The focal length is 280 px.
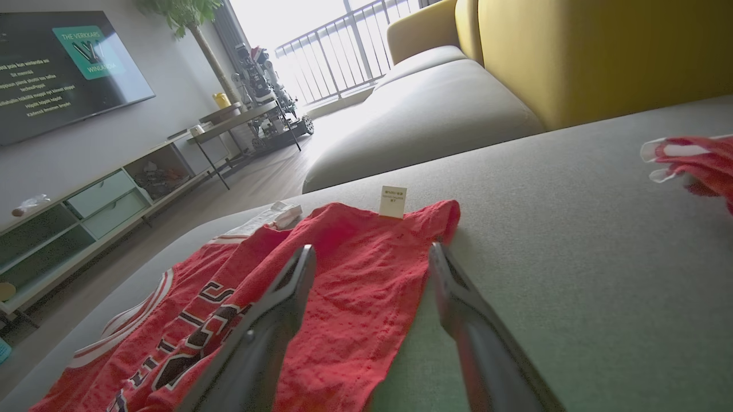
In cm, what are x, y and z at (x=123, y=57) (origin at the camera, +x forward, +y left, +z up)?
(211.8, 189.6, 114.2)

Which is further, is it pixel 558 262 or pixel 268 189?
pixel 268 189

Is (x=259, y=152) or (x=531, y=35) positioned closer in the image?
(x=531, y=35)

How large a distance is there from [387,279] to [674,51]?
50.5 centimetres

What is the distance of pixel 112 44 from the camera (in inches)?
80.49

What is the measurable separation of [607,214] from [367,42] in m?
3.318

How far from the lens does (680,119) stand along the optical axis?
0.931 ft

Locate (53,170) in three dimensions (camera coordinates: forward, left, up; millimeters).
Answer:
(1683, 1979, 213)

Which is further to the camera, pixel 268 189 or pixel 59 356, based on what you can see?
pixel 268 189

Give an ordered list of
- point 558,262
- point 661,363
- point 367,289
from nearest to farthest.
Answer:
point 661,363 → point 558,262 → point 367,289

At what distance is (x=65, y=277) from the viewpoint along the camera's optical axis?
1.553 metres

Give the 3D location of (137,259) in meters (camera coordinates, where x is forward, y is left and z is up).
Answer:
(1.604, 1.329, -0.321)

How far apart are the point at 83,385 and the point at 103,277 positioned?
1848 mm

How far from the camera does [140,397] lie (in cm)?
19.3

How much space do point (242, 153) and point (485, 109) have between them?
2567 mm

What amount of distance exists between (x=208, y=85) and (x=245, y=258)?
323.3 centimetres

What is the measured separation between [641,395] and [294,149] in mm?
2504

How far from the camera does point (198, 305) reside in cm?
27.8

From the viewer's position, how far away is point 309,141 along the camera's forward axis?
98.45 inches

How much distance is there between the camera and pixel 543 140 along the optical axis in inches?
13.50

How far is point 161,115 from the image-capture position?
238.8 cm

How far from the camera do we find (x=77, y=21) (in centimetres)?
182.7

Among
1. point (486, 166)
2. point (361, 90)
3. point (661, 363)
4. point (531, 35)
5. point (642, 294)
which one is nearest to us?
point (661, 363)
